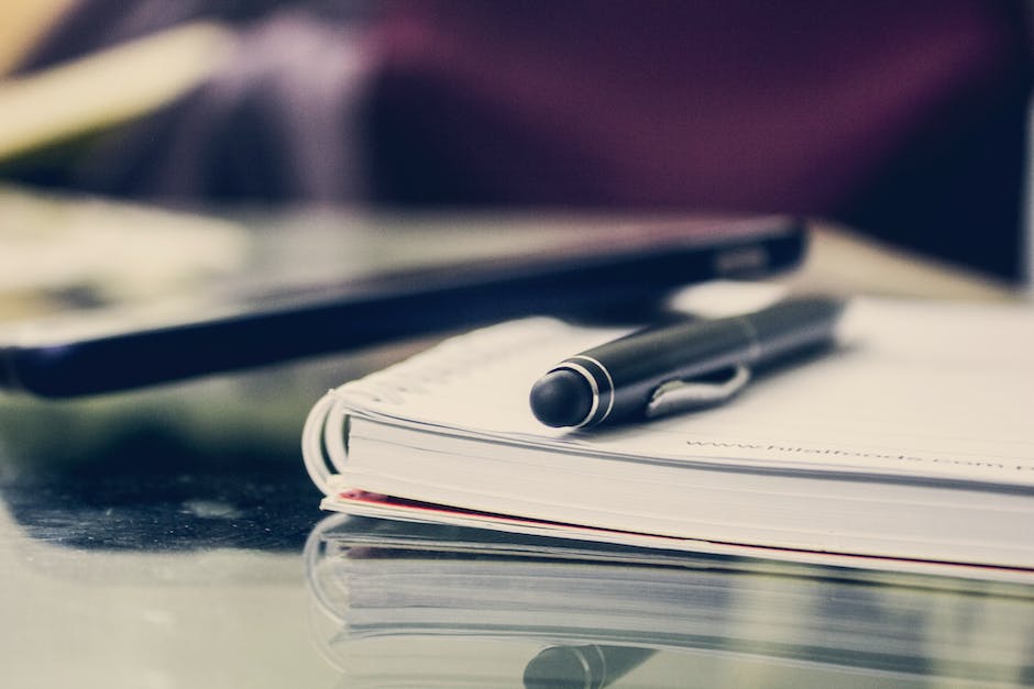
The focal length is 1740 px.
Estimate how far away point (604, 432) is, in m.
0.267
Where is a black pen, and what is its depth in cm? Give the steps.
Pixel: (678, 363)
Endpoints: (532, 409), (838, 314)
Apparent span = sqrt((838 - 532)^2 + (409 - 314)^2) = 320 px
Actual span: about 5.1 cm
Depth = focal length * actual span / apparent span = 1740 * 5.1 / 320 = 27.7 cm
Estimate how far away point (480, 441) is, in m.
0.266
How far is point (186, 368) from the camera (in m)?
0.329
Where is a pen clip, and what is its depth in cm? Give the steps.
Pixel: (695, 392)
Endpoints: (646, 408), (749, 378)
Apparent span = sqrt((749 - 646)^2 + (408 - 378)^2) = 107 px
Actual span: about 1.7 cm
Depth = focal length * actual span / apparent span = 1740 * 1.7 / 107 = 27.6 cm
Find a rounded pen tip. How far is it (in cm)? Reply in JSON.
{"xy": [561, 399], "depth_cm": 25.9}
